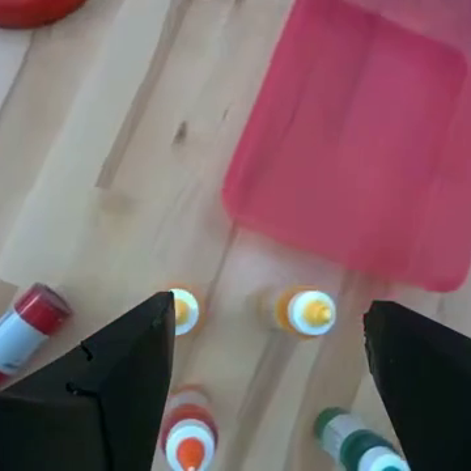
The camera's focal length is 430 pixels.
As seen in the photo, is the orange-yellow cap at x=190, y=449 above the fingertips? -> No.
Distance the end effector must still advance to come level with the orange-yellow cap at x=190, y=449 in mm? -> Roughly 84 millimeters.
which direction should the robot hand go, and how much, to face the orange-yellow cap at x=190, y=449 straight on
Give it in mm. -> Left: 36 millimeters and down: 134 millimeters.
